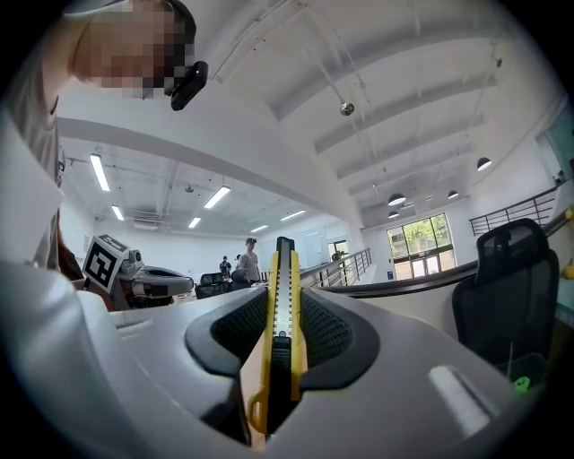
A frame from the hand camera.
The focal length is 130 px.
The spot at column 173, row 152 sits 90.1 centimeters from the camera.
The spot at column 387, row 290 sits 52.2 centimeters from the camera.
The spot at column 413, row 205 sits 480.1 centimeters from the camera.
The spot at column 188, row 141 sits 91.4 centimeters from the camera.
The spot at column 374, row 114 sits 213.8 centimeters from the camera.
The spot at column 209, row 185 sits 380.8 centimeters from the camera.
